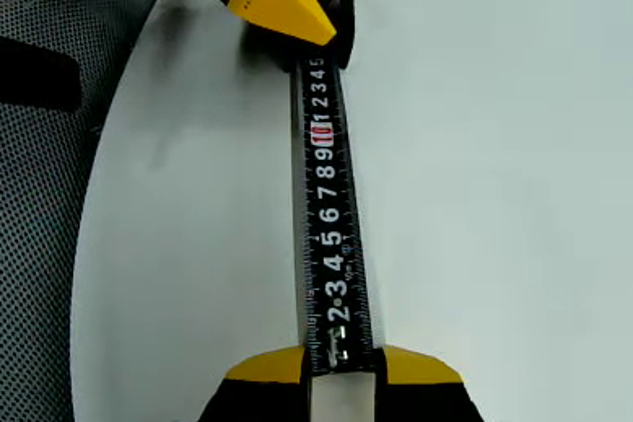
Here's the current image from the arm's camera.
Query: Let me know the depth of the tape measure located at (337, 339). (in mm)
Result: Approximately 108 mm.
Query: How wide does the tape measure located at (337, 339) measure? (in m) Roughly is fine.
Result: Approximately 0.02 m.
